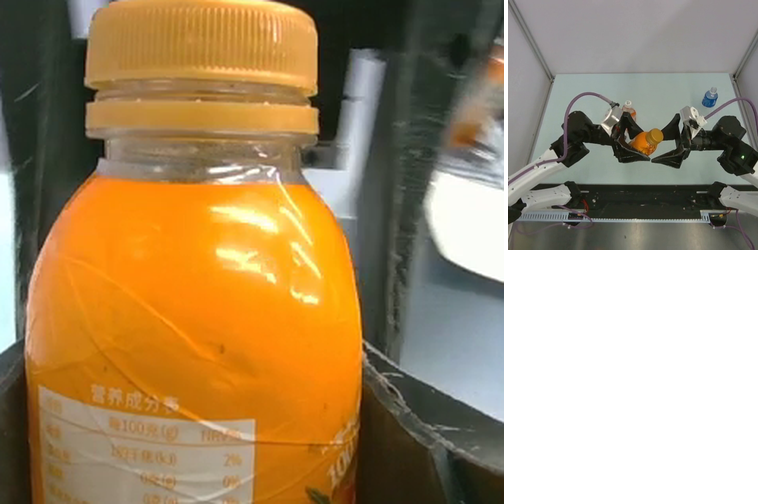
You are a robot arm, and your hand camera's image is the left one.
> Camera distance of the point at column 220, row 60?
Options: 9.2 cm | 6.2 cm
9.2 cm
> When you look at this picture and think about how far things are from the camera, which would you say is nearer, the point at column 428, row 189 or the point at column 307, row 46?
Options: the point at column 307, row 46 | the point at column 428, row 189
the point at column 307, row 46
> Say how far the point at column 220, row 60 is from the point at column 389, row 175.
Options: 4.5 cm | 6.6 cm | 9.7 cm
6.6 cm
